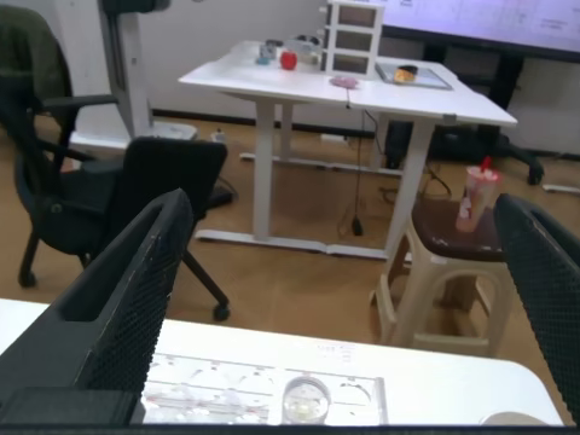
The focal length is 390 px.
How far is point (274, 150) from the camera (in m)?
2.791
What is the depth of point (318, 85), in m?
1.480
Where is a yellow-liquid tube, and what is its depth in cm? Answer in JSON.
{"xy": [305, 396], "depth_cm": 28.8}
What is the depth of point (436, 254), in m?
1.096
